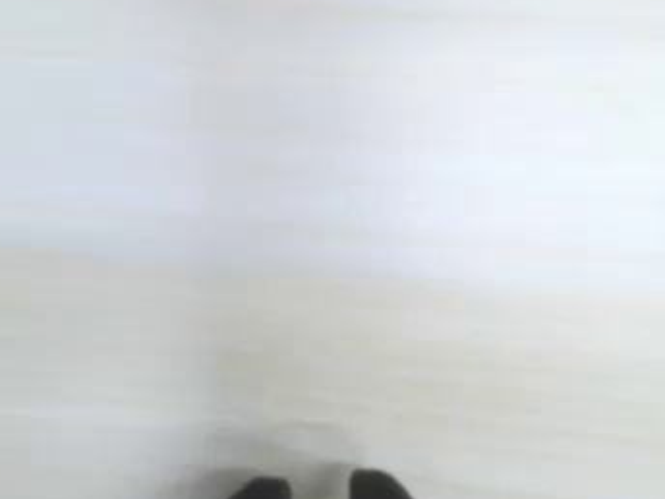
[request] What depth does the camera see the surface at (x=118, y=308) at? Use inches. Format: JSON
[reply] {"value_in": 5.1}
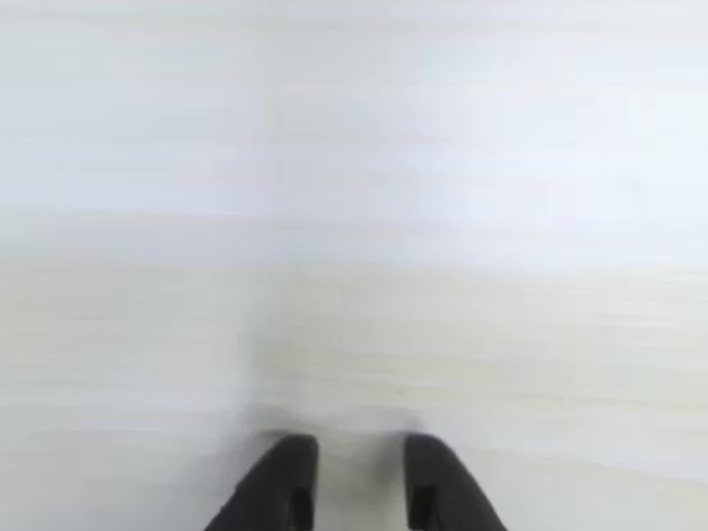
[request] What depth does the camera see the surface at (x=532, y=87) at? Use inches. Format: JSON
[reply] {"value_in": 4.9}
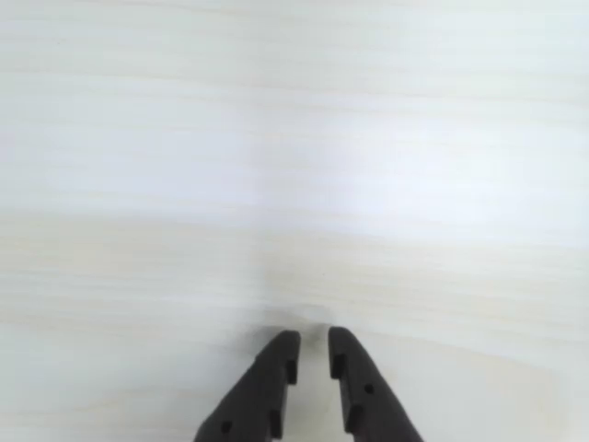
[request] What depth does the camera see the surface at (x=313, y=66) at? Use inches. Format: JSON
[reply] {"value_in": 5.2}
